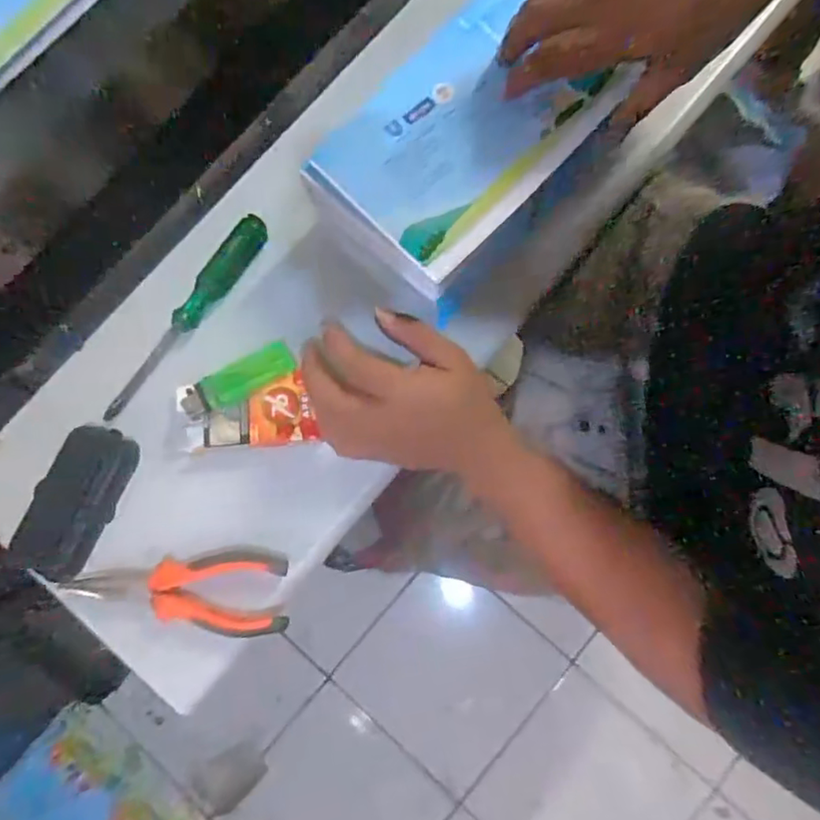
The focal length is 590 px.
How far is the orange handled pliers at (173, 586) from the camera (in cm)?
41.4
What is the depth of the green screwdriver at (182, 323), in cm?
44.2
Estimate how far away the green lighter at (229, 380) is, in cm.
41.9
